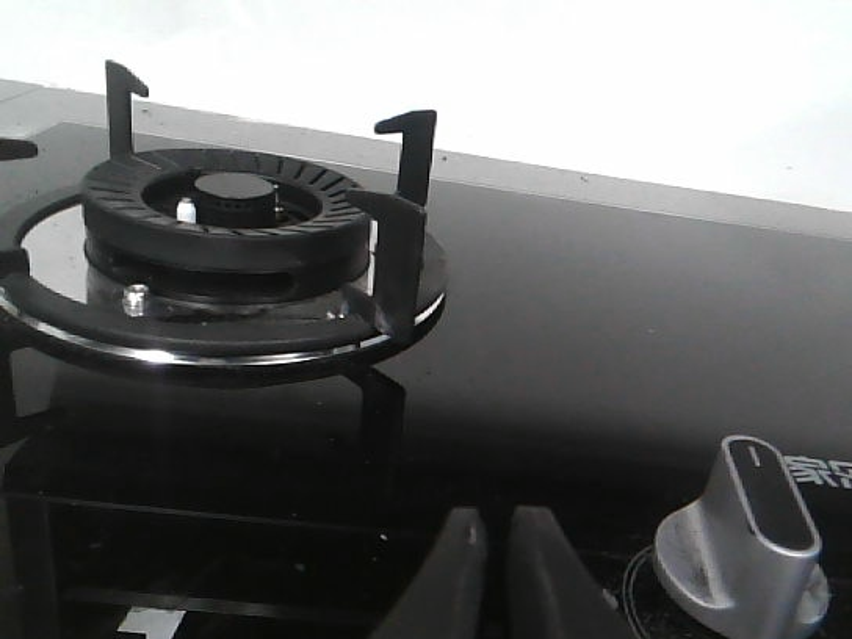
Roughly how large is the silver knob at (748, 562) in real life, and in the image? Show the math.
Actual size ≈ 3.7 cm
Opposite edges: (702, 624), (800, 494)
Size in pixels = √((800 - 702)² + (624 - 494)²) = 163 px
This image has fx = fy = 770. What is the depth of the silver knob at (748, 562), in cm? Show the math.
Distance from the camera = focal length × actual size / size in pixels = 770 × 3.7 / 163 = 17.5 cm
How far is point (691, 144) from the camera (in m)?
0.576
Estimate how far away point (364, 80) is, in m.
0.551
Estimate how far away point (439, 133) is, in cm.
57.1
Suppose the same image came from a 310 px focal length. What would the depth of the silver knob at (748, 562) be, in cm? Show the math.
Distance from the camera = focal length × actual size / size in pixels = 310 × 3.7 / 163 = 7.0 cm
